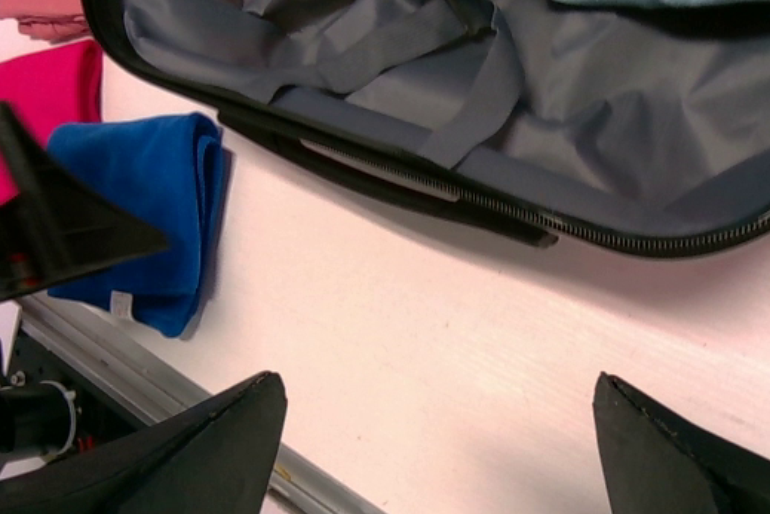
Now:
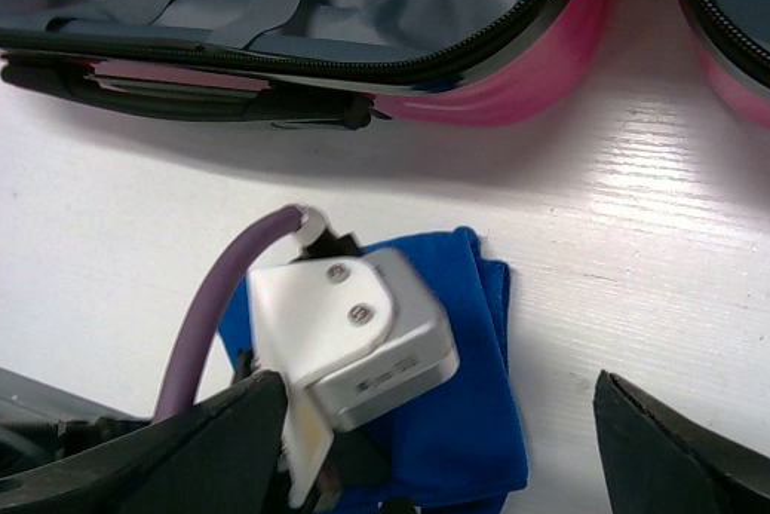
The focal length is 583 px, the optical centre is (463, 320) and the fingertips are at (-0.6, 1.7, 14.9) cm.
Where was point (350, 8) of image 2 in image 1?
[553, 120]
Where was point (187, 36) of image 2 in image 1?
[400, 138]
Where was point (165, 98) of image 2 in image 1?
[368, 175]
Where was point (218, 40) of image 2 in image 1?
[430, 154]
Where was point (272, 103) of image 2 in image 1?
[469, 211]
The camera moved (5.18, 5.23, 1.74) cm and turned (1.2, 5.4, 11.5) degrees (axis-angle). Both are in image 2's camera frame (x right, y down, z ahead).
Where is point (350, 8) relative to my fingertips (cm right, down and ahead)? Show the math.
Match in image 1: (553, 120)
Lens distortion: small
With the camera's turn undone = (553, 120) rotated by (-1.2, -5.4, -11.5) degrees = (458, 127)
Disparity in y = 127 - 8 = 119 px
Pixels from centre = 127 - 320 = -193 px
Depth = (focal length · move down - pixels from centre · move ahead) / disparity = (583 · 5.23 - (-193) · 1.74) / 119 = (3049.09 - (-335.82)) / 119 = 3384.91 / 119 = 28.4 cm
Right of the camera ≈ -5.6 cm
Down from the camera ≈ -15.3 cm
Offset = (right, down, depth) - fingertips = (-5.6, -15.3, 28.4) - (-0.6, 1.7, 14.9) = (-5.0, -17.0, 13.5) cm
Between the fingers? no
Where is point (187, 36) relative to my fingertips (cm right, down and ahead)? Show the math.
Match in image 1: (400, 138)
Lens distortion: small
With the camera's turn undone = (400, 138) rotated by (-1.2, -5.4, -11.5) degrees = (310, 170)
Disparity in y = 170 - 36 = 134 px
Pixels from centre = 170 - 320 = -150 px
Depth = (focal length · move down - pixels from centre · move ahead) / disparity = (583 · 5.23 - (-150) · 1.74) / 134 = (3049.09 - (-261)) / 134 = 3310.09 / 134 = 24.7 cm
Right of the camera ≈ -11.8 cm
Down from the camera ≈ -12.2 cm
Offset = (right, down, depth) - fingertips = (-11.8, -12.2, 24.7) - (-0.6, 1.7, 14.9) = (-11.2, -13.9, 9.8) cm
Between the fingers? no
